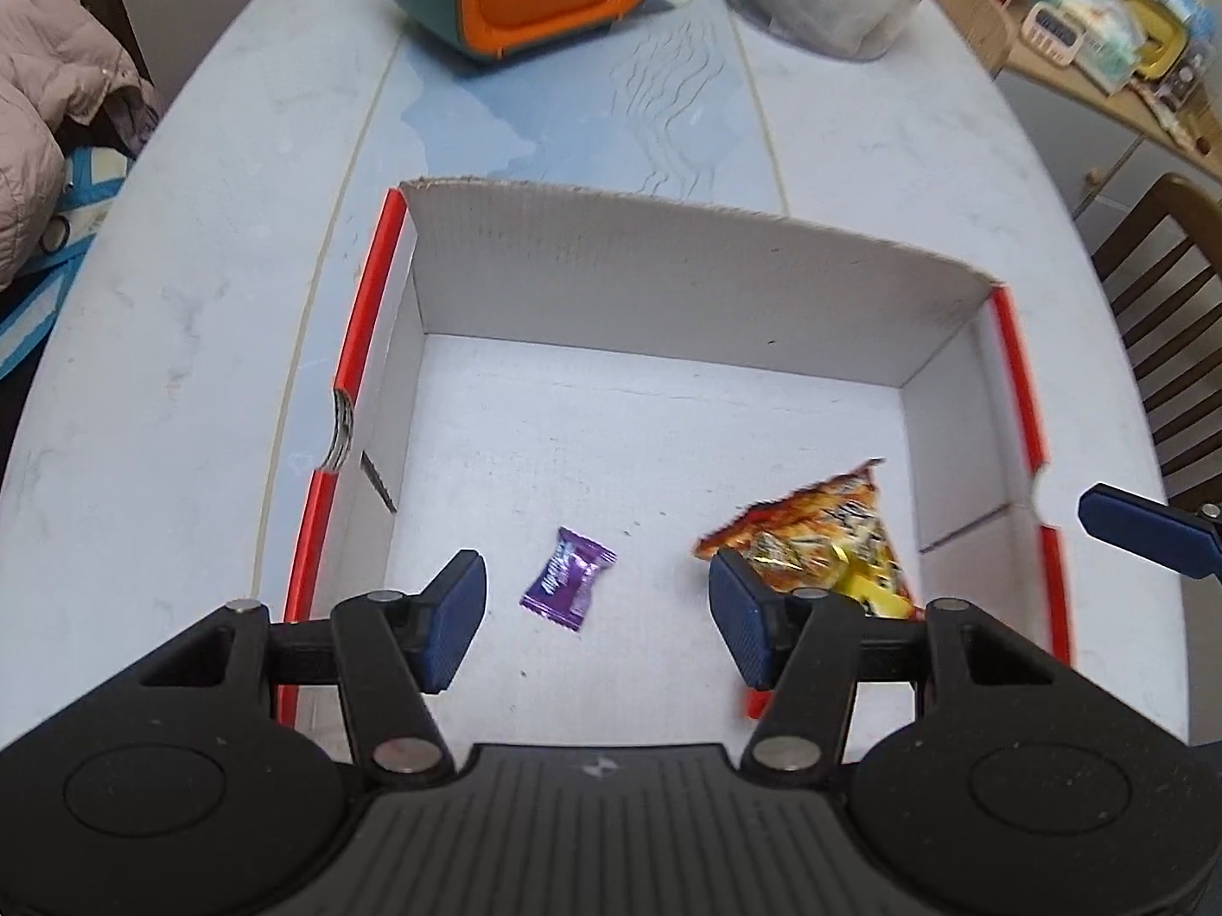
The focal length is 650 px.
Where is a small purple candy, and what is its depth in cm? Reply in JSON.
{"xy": [569, 575], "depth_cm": 27.8}
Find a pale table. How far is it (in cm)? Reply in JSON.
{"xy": [174, 319], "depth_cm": 31.7}
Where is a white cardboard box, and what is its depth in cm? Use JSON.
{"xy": [658, 431], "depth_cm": 32.2}
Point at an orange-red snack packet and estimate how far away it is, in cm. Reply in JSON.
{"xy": [822, 539], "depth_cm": 24.1}
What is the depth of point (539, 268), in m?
0.282
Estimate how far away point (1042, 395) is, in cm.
36.8
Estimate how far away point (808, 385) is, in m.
0.345
